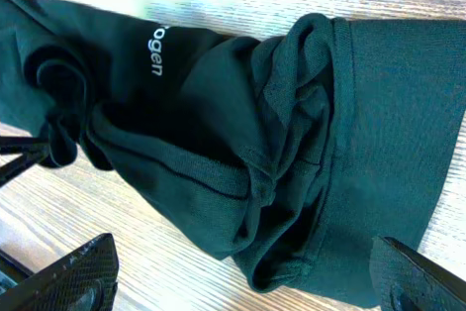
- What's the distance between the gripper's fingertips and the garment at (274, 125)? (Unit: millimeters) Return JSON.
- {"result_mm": 90}
